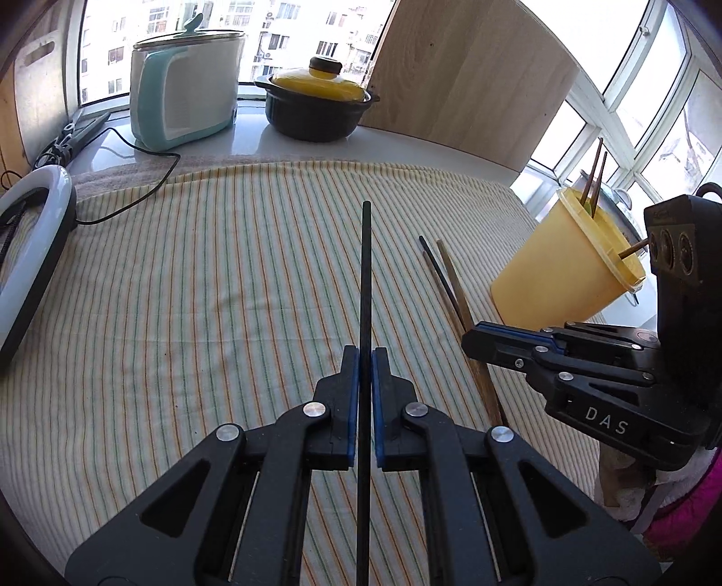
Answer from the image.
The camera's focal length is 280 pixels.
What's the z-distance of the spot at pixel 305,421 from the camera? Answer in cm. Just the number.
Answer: 7.2
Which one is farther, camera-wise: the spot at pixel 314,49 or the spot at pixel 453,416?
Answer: spot at pixel 314,49
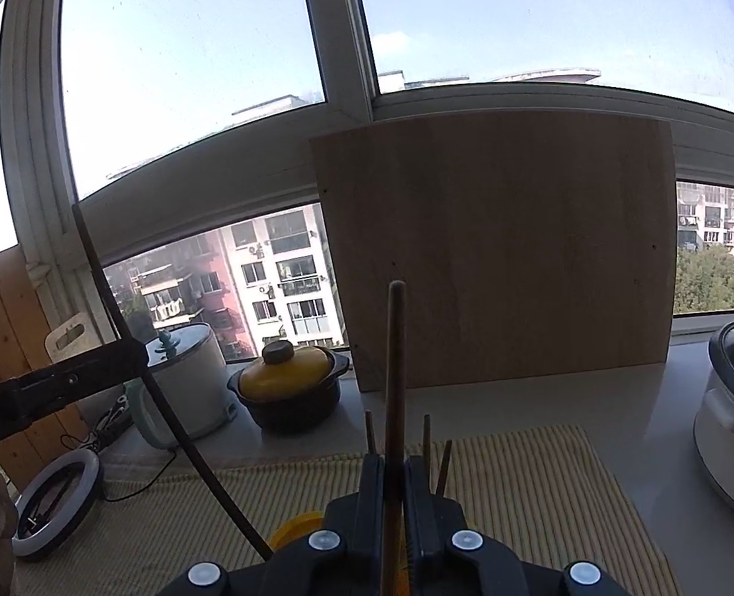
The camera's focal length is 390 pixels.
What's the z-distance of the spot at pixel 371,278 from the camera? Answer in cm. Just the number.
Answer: 56.7
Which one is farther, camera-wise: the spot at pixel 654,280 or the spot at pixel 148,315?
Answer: spot at pixel 148,315
